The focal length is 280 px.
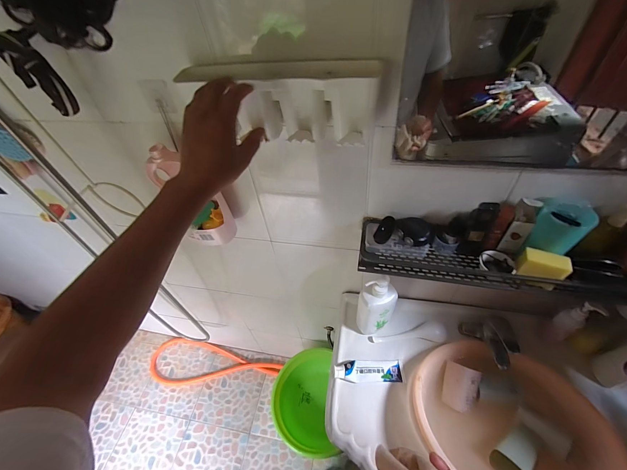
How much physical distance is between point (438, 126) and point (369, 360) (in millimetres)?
883

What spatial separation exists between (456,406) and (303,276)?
0.815m

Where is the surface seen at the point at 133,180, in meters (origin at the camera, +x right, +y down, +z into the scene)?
(-0.425, -0.130, 0.659)

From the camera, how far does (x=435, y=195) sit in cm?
56.7

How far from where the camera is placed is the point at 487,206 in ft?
1.605

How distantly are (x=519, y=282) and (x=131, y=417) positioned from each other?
1.789 meters

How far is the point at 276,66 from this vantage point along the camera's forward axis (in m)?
0.423

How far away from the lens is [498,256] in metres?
0.546

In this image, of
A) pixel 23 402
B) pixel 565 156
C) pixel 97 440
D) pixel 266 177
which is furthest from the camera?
pixel 266 177

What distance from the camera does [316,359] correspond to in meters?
1.247

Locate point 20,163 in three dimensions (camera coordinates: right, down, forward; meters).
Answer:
(-0.709, -0.173, 0.674)

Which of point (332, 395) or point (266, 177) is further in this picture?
point (266, 177)

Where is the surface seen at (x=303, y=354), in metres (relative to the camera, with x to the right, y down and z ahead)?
(-0.044, 0.522, 1.220)

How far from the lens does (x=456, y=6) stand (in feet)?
4.018

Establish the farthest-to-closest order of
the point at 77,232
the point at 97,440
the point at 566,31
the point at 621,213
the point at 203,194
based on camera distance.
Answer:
1. the point at 97,440
2. the point at 566,31
3. the point at 77,232
4. the point at 621,213
5. the point at 203,194

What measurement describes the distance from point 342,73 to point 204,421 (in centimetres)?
160.8

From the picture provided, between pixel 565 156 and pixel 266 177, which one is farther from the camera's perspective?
pixel 266 177

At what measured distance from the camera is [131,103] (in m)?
0.532

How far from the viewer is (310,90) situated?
1.288 feet

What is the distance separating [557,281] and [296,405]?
1006 millimetres

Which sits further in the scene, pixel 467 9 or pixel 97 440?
pixel 97 440

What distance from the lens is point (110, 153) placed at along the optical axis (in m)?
0.603

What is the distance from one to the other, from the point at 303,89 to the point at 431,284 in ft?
2.075
